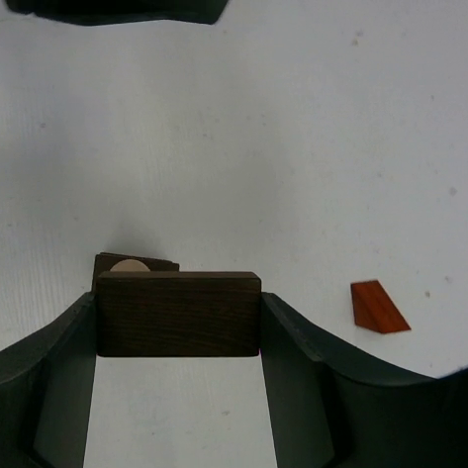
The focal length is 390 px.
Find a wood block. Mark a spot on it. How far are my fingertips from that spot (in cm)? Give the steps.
Where the fingertips would meet: at (183, 290), depth ≈ 14.9 cm
Wood block: at (153, 314), depth ≈ 13.3 cm
Forward = object depth − fingertip depth = 13.3 − 14.9 = -1.6 cm
Right of the fingertips ≈ -1.0 cm
Down from the fingertips ≈ 0.6 cm
Straight-line distance = √(forward² + right² + down²) = √((-1.6)² + (-1.0)² + 0.6²) = 2.0 cm
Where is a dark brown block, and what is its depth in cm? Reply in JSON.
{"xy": [105, 261], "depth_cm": 27.8}
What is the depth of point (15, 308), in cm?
32.5
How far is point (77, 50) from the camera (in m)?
0.341
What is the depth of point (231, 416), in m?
0.350
